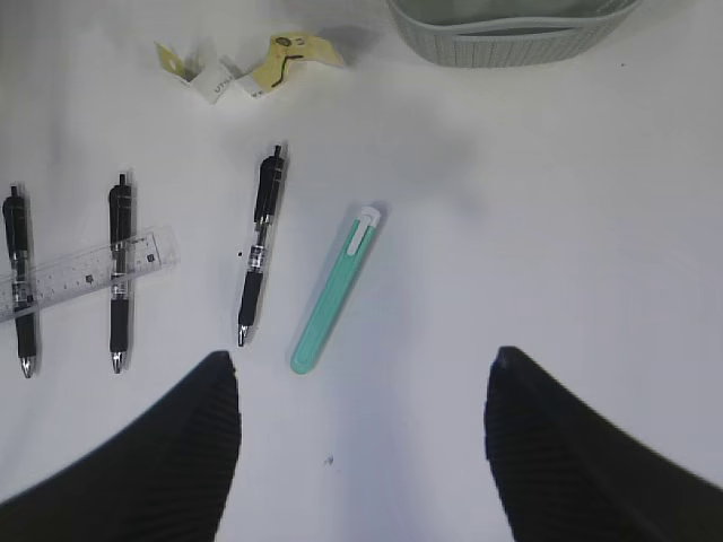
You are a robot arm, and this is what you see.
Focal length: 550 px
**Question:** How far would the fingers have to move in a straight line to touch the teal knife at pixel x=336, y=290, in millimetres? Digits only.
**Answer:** 264

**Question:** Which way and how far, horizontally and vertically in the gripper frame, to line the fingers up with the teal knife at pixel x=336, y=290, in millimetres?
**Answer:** left: 11, down: 112

